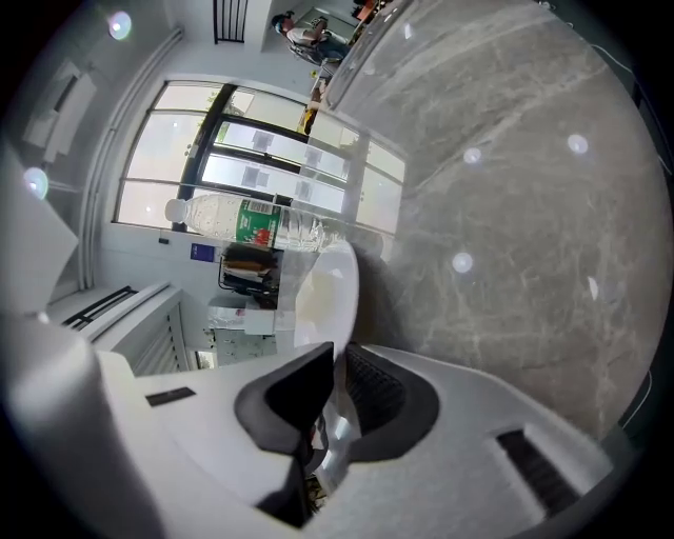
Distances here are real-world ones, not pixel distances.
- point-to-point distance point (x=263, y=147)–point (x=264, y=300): 3.29 m
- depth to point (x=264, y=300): 2.92 m
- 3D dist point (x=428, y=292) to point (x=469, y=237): 0.04 m
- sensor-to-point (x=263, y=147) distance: 2.86 m
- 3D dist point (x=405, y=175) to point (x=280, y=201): 3.59 m
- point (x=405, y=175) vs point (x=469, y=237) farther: point (x=405, y=175)
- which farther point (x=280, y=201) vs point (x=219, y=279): point (x=280, y=201)
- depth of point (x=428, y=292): 0.09 m
